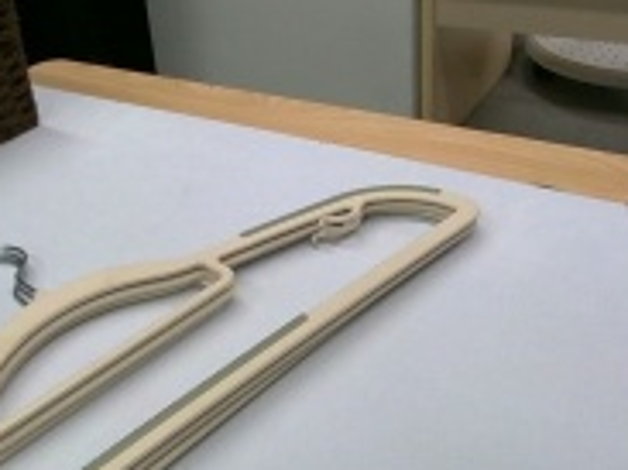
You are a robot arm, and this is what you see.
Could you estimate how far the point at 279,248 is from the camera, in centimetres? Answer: 42.2 centimetres
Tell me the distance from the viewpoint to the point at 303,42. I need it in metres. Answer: 1.686 metres
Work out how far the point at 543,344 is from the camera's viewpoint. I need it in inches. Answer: 13.8 inches
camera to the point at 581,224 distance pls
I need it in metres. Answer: 0.426 metres
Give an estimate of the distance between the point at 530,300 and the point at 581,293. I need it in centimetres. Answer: 2.5 centimetres
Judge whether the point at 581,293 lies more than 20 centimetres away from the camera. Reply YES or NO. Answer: YES
